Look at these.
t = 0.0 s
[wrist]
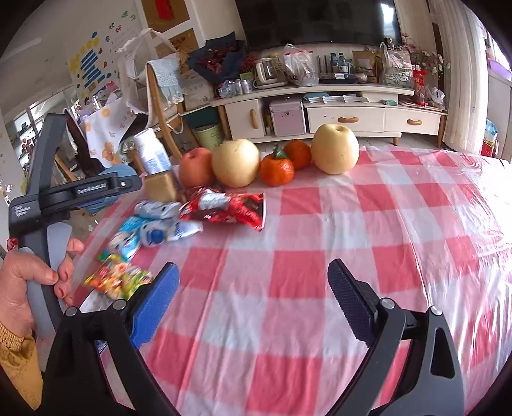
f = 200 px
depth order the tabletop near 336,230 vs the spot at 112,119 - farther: The spot at 112,119.
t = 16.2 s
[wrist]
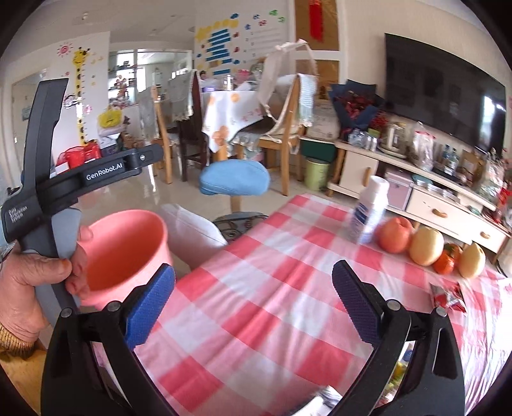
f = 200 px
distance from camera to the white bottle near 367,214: 12.5 inches.
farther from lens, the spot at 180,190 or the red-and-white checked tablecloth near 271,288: The spot at 180,190.
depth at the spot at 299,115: 46.7 inches.
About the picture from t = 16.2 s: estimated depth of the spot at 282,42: 53.6 inches.
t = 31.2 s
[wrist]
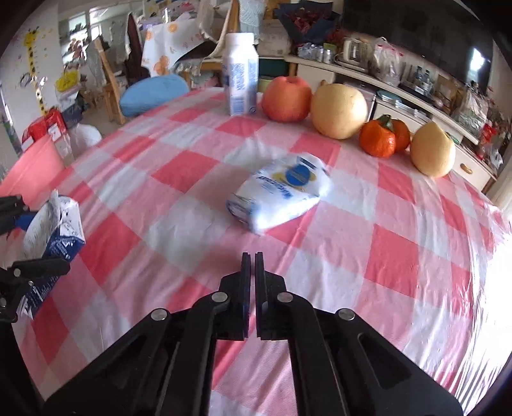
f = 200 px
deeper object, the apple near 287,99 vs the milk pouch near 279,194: The apple.
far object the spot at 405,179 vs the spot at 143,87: The spot at 143,87.
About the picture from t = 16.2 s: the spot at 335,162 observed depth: 55.7 inches.
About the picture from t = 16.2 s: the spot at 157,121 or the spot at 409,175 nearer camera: The spot at 409,175.
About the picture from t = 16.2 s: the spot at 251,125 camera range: 55.6 inches.
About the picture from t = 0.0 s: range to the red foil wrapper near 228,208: 9.3 inches.
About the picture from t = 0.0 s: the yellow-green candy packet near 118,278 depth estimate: 6.8 inches.
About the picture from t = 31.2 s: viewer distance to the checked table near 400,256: 5.1 inches.
